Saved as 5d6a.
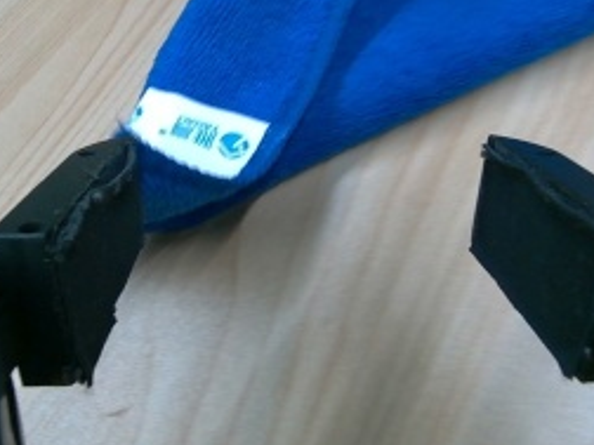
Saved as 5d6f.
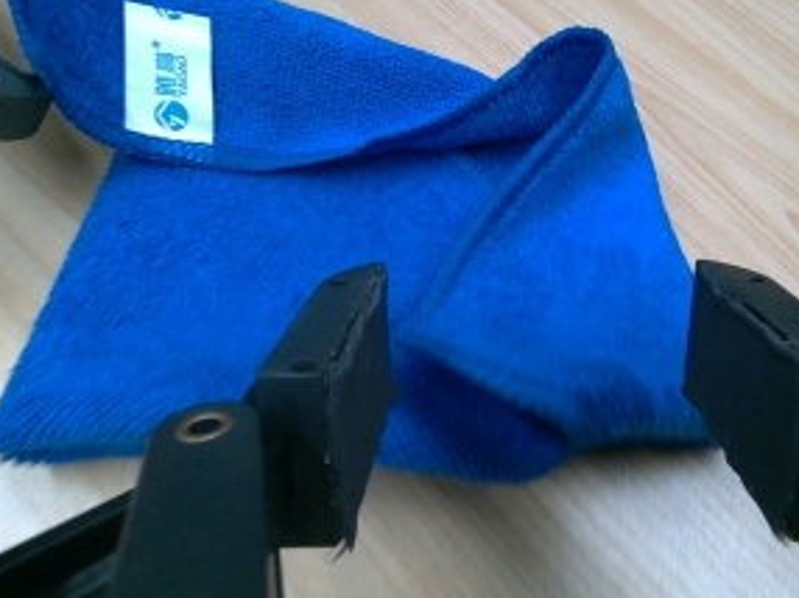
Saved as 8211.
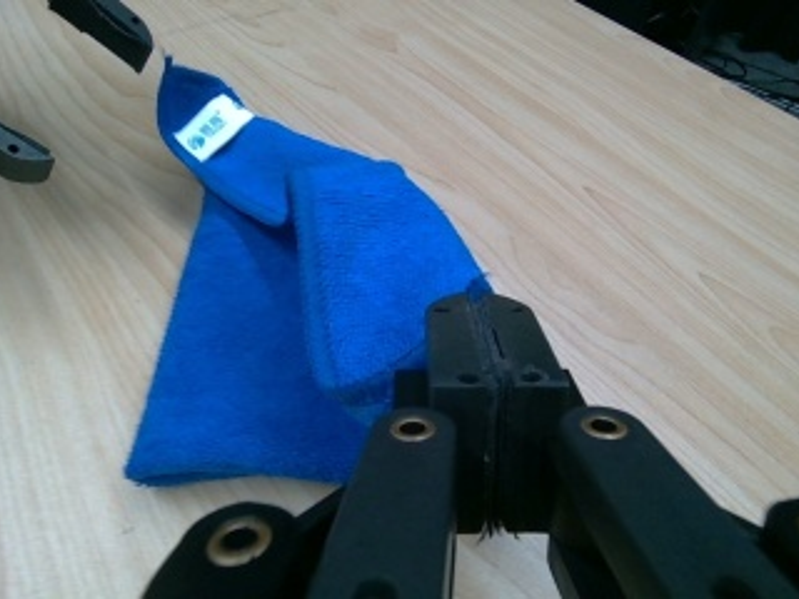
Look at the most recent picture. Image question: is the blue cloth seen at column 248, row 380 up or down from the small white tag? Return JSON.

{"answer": "down"}

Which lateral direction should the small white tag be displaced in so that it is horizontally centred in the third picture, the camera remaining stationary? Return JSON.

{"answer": "right"}

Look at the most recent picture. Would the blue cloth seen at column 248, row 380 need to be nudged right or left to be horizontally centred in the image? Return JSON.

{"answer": "right"}

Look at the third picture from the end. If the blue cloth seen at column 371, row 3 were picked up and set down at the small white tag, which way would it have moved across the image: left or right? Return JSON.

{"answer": "left"}

